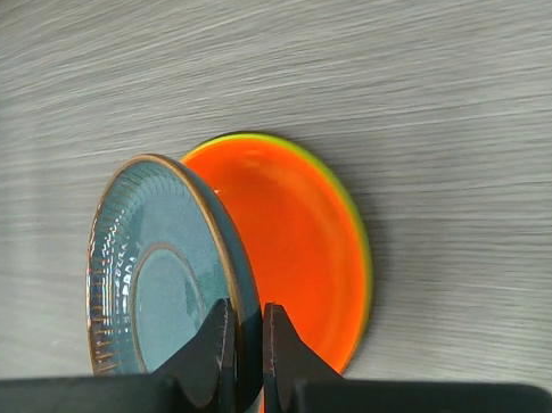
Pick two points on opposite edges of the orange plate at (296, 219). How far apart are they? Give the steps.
True size ≈ 12.1 cm
Edges: (241, 133), (356, 342)
Apparent size = √((356 − 241)² + (342 − 133)²) = 239 px
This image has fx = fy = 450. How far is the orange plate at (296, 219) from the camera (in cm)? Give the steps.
Distance from the camera = focal length × true size / apparent size = 450 × 12.1 / 239 = 22.8 cm
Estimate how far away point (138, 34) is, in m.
0.304
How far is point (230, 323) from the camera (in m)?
0.119
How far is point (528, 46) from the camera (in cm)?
18.6
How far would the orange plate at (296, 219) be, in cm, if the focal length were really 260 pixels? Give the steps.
Distance from the camera = focal length × true size / apparent size = 260 × 12.1 / 239 = 13.2 cm
